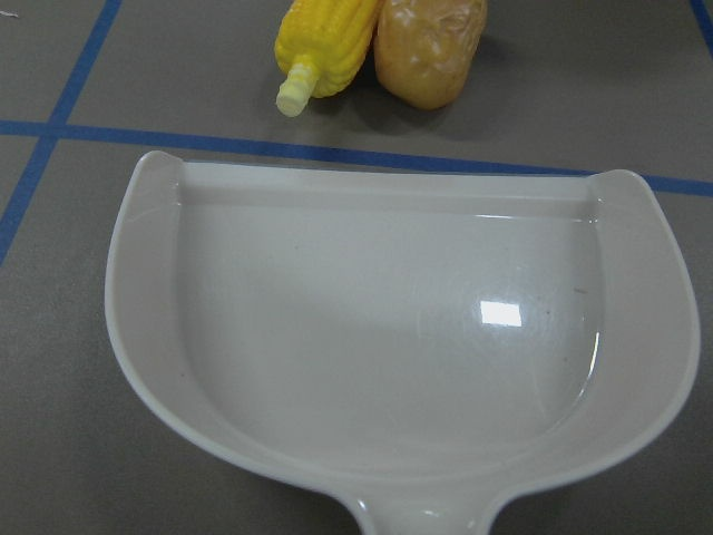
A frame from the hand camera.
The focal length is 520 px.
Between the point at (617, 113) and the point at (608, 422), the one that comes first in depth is the point at (608, 422).
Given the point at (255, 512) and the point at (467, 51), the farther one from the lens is the point at (467, 51).
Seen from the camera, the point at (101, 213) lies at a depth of 26 cm.
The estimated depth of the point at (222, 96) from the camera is 30 cm.
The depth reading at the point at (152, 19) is 33 cm.
